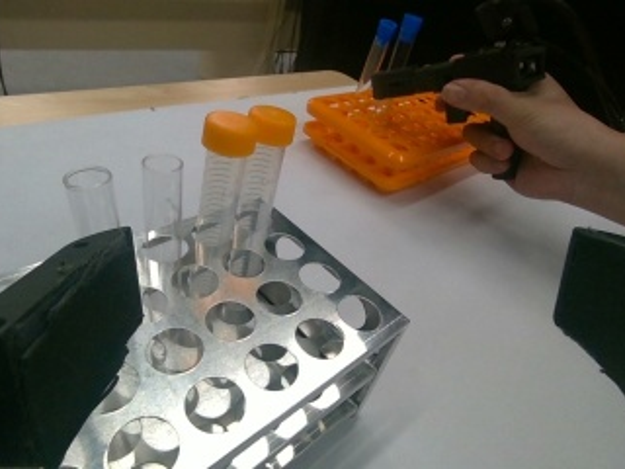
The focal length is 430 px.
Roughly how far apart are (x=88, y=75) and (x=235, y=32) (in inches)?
23.28

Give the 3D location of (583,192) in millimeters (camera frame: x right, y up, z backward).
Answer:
(222, 35, -352)

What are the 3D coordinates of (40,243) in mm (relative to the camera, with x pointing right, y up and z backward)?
(-170, -5, -259)

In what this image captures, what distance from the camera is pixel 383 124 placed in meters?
0.42

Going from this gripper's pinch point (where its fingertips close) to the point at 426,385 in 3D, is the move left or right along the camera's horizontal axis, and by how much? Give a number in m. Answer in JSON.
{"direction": "right", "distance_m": 0.059}

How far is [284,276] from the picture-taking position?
181mm

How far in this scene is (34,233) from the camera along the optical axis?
26.4 centimetres

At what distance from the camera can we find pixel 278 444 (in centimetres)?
15.7

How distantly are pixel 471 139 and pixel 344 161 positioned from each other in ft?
0.38

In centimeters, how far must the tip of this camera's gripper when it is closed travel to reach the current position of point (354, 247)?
22.4

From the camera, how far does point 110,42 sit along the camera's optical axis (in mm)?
1451

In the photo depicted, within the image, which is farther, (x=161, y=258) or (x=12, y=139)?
(x=12, y=139)

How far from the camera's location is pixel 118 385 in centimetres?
12.7

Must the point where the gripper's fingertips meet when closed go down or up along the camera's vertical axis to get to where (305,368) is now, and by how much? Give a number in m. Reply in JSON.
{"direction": "down", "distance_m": 0.045}

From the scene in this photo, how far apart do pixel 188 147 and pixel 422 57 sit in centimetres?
110.2

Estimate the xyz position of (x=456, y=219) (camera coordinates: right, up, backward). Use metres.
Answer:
(0.135, 0.014, -0.401)

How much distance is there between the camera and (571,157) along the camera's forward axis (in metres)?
0.34

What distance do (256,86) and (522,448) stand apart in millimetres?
529

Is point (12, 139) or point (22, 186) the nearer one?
point (22, 186)

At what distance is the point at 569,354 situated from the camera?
0.30 meters

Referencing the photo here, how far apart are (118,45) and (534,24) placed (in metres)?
1.52

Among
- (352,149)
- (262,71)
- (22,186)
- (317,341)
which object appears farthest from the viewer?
(262,71)

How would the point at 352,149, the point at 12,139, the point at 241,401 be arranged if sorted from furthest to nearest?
the point at 352,149 > the point at 12,139 > the point at 241,401

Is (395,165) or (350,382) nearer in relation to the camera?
(350,382)

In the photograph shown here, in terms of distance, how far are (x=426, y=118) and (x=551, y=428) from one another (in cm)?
31.9

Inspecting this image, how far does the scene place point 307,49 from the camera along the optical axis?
1523 millimetres

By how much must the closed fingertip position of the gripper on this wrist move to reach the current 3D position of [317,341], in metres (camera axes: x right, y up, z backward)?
(-0.005, -0.041, -0.060)
